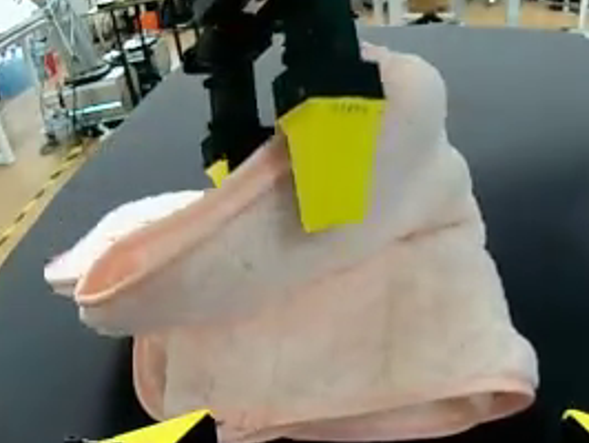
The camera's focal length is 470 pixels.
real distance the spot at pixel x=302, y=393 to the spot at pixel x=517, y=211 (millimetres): 219
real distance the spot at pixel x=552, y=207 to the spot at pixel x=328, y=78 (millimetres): 256
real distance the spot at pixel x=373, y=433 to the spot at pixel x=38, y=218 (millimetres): 378
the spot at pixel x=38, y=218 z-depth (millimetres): 413
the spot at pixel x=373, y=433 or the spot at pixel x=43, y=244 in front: spot at pixel x=373, y=433
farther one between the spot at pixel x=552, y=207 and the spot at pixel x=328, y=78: spot at pixel x=552, y=207
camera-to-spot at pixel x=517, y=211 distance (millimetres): 312
